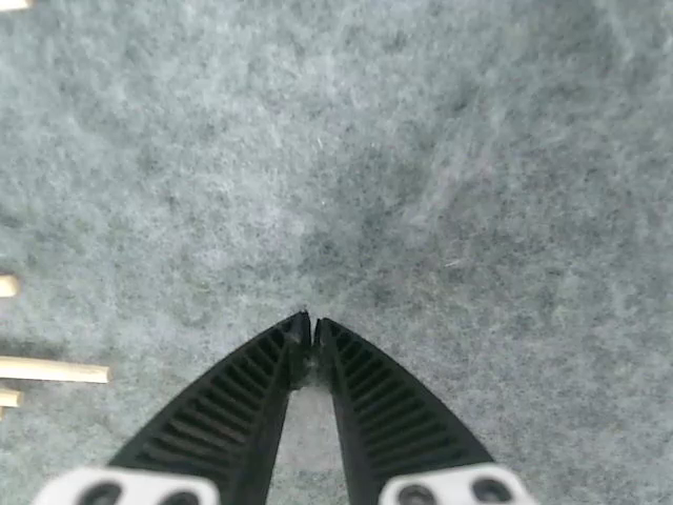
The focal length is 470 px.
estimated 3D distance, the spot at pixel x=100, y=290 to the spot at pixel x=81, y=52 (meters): 0.061
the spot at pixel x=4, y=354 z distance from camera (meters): 0.136
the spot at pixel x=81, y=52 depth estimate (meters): 0.115
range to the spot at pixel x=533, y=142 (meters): 0.120
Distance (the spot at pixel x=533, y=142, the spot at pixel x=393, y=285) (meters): 0.051
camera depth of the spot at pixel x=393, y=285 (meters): 0.131
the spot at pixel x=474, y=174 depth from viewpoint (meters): 0.122
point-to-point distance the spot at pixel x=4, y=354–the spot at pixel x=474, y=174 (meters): 0.141
